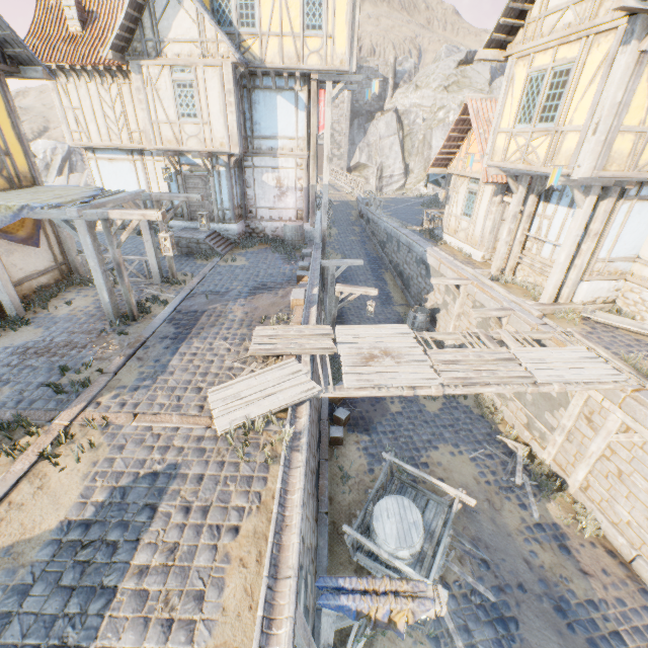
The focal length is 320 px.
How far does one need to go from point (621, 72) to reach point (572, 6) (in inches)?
96.4

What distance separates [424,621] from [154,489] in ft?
14.2

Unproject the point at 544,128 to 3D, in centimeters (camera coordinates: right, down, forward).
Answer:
(598, -532, 880)

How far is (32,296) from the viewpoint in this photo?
9.92 metres

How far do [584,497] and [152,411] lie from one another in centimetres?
1030

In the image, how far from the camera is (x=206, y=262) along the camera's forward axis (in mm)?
13453

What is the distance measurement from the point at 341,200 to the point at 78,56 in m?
20.4

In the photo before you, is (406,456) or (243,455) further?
(406,456)

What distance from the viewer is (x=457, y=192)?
1631 centimetres

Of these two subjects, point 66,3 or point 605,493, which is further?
point 66,3

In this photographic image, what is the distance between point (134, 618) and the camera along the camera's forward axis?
3.53 meters

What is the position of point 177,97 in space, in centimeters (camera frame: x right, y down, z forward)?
(-583, -901, 1291)

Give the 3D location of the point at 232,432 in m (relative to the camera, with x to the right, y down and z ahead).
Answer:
(-1.61, 1.92, 5.70)

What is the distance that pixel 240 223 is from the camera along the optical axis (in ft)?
51.2

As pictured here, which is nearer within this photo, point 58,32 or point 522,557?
point 522,557

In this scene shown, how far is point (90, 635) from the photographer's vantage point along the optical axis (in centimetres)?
340

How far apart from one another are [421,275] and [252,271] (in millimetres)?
8602

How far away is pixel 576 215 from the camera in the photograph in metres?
9.18

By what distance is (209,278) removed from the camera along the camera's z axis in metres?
11.9

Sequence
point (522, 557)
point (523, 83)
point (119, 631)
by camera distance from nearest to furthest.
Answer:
1. point (119, 631)
2. point (522, 557)
3. point (523, 83)

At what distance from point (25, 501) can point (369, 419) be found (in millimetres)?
8272

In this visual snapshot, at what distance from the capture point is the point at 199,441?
5.59m

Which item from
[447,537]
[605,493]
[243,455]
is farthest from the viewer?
[605,493]
